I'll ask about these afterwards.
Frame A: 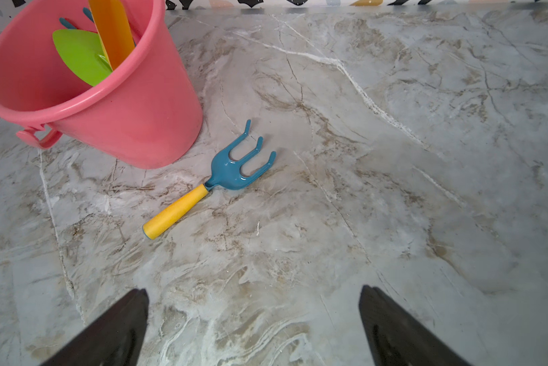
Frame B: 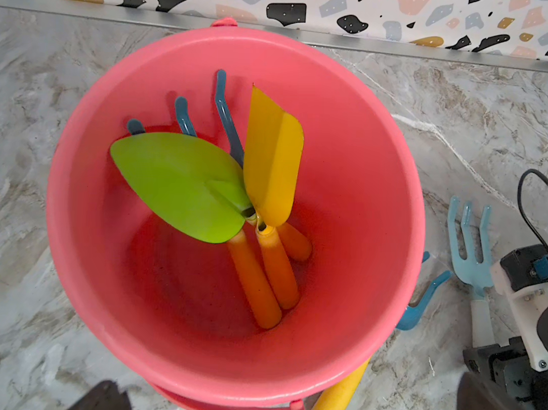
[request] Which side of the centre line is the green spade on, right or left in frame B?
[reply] Left.
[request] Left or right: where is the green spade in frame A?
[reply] Left.
